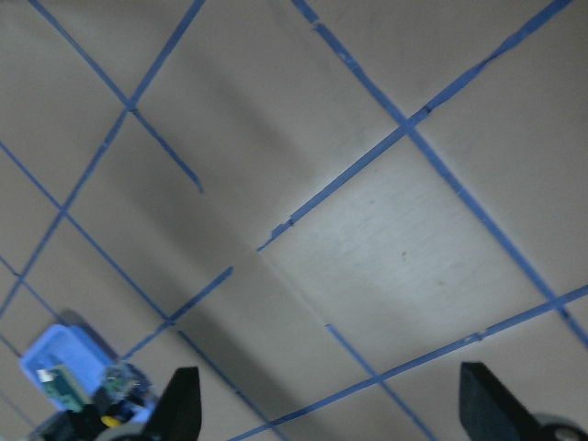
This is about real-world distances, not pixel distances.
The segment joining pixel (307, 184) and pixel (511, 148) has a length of 21.1 centimeters.
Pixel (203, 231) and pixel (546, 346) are 43.3 centimeters apart.
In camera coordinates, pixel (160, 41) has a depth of 47.8 centimeters.
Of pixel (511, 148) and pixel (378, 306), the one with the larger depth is pixel (378, 306).
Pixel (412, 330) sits 51.9 centimeters from the camera.
